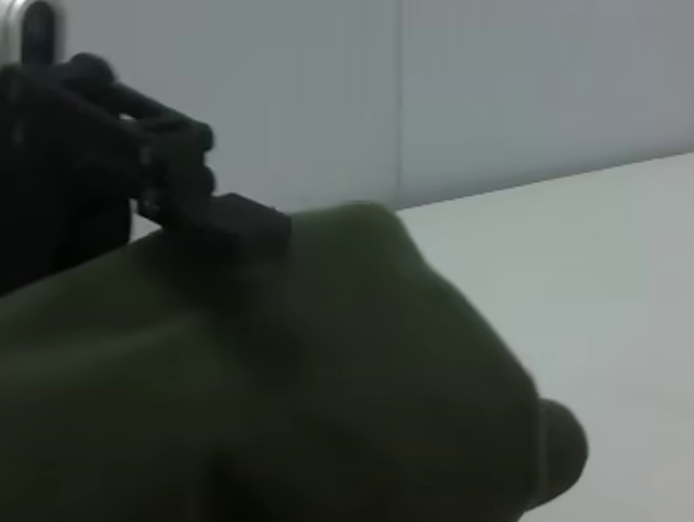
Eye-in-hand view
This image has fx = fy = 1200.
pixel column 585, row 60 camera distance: 118.8 cm
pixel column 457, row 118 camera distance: 110.9 cm
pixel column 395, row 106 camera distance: 106.3 cm
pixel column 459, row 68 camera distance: 109.7 cm
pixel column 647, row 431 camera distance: 57.7 cm
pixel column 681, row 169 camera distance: 120.8 cm
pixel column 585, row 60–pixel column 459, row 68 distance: 16.2 cm
